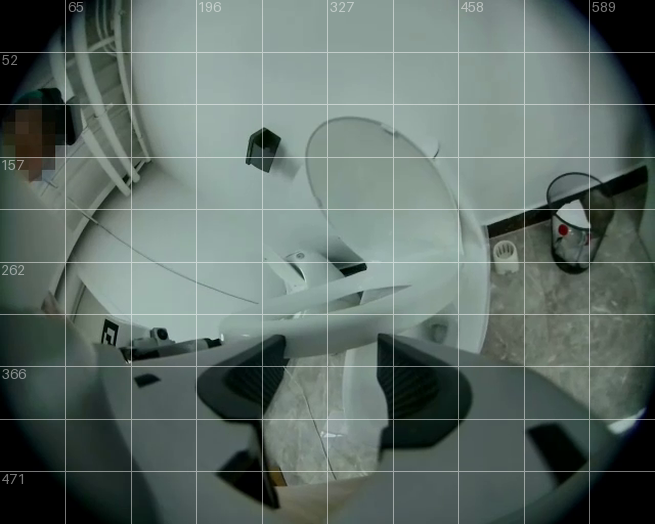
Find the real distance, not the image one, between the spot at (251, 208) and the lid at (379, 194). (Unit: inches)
45 inches
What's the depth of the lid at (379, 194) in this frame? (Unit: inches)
13 inches
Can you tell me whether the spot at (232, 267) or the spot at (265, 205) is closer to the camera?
the spot at (265, 205)
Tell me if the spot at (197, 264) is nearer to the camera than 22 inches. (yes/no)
no
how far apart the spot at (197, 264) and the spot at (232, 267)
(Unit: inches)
14 inches
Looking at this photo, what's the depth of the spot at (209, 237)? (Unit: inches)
51 inches
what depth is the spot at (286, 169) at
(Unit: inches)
29 inches
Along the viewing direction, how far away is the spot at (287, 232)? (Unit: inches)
51 inches
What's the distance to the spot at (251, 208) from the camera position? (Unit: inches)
46 inches
